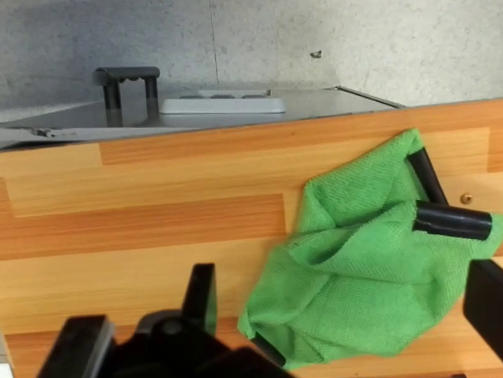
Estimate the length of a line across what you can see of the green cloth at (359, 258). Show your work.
Physical span ≈ 13.2 cm
Endpoints: (299, 205), (435, 325)
Span in pixels = √((435 - 299)² + (325 - 205)²) = 181 px
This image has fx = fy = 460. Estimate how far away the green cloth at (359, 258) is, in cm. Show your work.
Depth = focal length × physical span / span in pixels = 460 × 13.2 / 181 = 33.5 cm
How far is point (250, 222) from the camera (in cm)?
32.9
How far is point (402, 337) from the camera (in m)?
0.326
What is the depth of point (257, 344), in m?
0.334
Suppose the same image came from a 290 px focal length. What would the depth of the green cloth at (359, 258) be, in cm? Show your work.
Depth = focal length × physical span / span in pixels = 290 × 13.2 / 181 = 21.1 cm
